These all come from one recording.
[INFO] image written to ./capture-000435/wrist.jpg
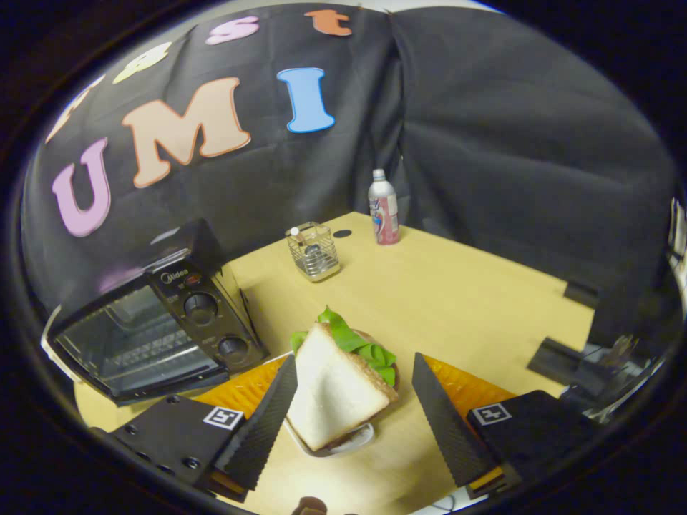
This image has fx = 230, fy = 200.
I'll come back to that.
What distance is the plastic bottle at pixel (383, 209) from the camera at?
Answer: 51.2 cm
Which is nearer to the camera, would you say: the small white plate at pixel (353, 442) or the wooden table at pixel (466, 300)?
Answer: The small white plate
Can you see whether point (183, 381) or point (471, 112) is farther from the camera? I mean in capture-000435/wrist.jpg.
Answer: Point (471, 112)
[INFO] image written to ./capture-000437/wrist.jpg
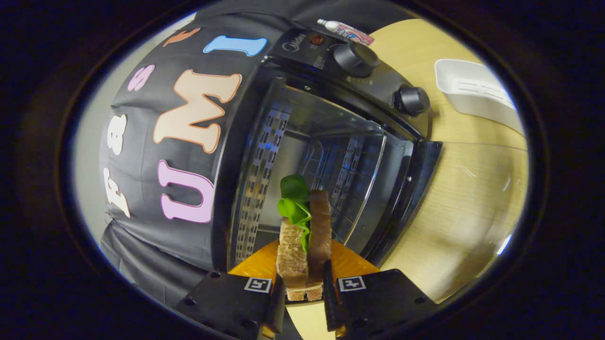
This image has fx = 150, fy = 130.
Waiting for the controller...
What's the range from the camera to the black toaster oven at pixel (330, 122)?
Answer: 16.0 cm
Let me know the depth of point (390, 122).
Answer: 11.1 cm
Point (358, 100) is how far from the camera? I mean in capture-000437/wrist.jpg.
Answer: 9.5 cm
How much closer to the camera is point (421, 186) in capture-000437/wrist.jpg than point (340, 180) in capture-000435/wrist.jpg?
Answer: 67.1 cm
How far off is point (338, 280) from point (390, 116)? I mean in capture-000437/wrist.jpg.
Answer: 13.7 cm
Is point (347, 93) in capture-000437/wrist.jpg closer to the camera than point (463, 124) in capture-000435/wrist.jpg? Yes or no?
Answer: Yes
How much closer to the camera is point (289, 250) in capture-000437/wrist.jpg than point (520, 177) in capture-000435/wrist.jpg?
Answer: 51.0 cm
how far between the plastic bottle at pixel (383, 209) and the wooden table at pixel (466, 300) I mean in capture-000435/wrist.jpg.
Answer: 29.5 cm
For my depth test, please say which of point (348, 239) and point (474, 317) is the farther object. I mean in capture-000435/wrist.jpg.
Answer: Point (348, 239)
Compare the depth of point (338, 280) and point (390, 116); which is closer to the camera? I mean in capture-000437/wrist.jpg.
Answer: Point (338, 280)
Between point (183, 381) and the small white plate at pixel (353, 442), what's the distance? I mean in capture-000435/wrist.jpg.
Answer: 24.1 cm
